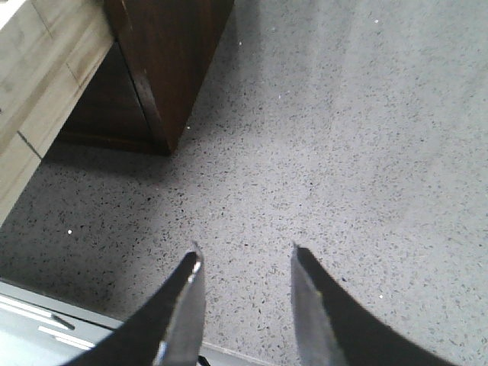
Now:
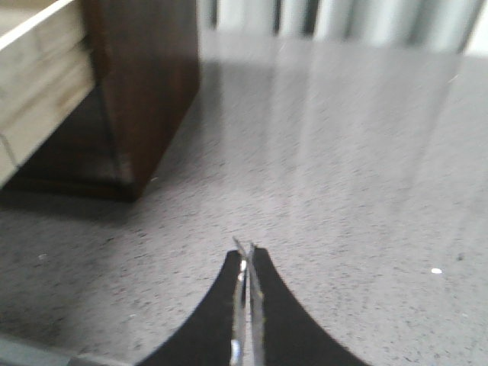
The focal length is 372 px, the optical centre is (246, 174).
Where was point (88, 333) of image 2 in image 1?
[135, 299]
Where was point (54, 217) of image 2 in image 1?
[92, 173]
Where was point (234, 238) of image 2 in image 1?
[275, 199]
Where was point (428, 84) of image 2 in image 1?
out of view
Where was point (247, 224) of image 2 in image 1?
[288, 183]
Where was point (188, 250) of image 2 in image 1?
[228, 212]
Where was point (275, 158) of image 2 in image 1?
[321, 99]
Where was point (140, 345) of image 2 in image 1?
hidden
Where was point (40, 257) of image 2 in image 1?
[84, 217]
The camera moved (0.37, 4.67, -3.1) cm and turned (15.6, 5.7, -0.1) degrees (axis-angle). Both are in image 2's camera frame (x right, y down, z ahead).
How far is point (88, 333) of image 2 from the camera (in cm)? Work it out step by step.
In image 1: (135, 299)
Lens distortion: small
Corrected for the turn = (135, 299) rotated by (-15.6, -5.7, 0.1) degrees = (72, 435)
Disparity in y = 435 - 333 = 102 px
Pixels from centre = 435 - 174 = 261 px
Depth = (focal length × move down - pixels from centre × move ahead) / disparity = (372 × 4.67 - 261 × (-3.1)) / 102 = (1737.24 - (-809.1)) / 102 = 2546.34 / 102 = 25.0 cm
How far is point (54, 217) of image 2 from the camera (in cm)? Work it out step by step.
In image 1: (92, 173)
Lens distortion: small
Corrected for the turn = (92, 173) rotated by (-15.6, -5.7, 0.1) degrees = (39, 279)
Disparity in y = 279 - 217 = 62 px
Pixels from centre = 279 - 174 = 105 px
Depth = (focal length × move down - pixels from centre × move ahead) / disparity = (372 × 4.67 - 105 × (-3.1)) / 62 = (1737.24 - (-325.5)) / 62 = 2062.74 / 62 = 33.3 cm
